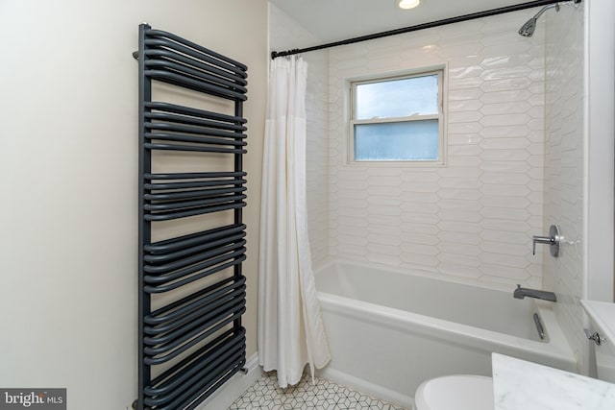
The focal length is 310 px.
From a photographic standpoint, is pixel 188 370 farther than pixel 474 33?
No

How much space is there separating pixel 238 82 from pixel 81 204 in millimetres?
879

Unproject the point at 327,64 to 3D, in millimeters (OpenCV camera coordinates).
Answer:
(168, -1196, 2633)

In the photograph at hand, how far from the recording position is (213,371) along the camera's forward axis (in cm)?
146

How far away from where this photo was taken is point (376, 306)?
5.89 feet

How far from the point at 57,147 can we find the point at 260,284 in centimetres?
123

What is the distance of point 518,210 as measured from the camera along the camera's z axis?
2057mm

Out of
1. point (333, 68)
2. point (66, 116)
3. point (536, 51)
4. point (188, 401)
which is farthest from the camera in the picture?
point (333, 68)

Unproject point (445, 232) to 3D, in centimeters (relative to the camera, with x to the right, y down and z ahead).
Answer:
(103, 21, 230)

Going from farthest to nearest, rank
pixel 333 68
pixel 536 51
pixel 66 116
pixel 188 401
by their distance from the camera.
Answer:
pixel 333 68 → pixel 536 51 → pixel 188 401 → pixel 66 116

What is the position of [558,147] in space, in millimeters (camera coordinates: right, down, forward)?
(1303, -299, 1602)

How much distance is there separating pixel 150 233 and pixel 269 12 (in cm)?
155

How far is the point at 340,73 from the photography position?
261 centimetres

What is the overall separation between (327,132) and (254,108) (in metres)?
1.00

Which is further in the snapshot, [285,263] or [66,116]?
[285,263]

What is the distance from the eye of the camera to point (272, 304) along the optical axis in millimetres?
1854

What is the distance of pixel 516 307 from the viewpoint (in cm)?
200

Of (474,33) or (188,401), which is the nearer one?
(188,401)

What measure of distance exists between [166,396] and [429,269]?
190 cm

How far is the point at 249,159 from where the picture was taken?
180cm

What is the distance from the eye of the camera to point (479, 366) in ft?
4.94

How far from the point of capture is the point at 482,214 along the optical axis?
217 centimetres

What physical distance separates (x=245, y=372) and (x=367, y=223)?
1.44 metres
